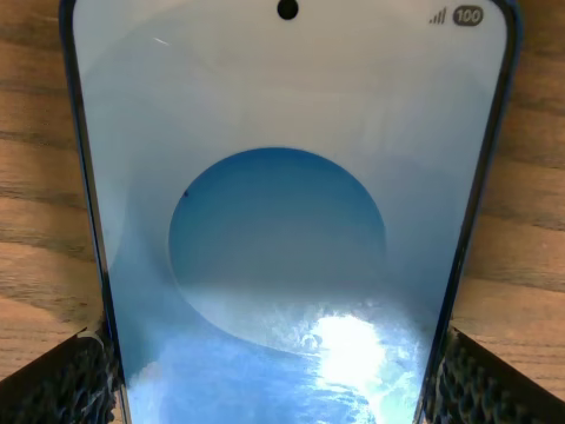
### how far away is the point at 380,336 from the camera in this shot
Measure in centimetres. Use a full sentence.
The camera is separated from the point at 380,336 by 8.5 centimetres.

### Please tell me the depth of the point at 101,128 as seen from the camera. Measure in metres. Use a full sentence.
The depth of the point at 101,128 is 0.068 metres.

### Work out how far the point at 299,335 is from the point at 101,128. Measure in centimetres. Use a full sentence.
The direct distance between the point at 299,335 and the point at 101,128 works out to 5.8 centimetres.

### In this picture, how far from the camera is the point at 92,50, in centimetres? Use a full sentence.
From the lens, the point at 92,50 is about 6.2 centimetres away.

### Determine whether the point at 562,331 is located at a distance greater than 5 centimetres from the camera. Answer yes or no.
yes

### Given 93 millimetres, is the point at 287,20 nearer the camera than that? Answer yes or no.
yes

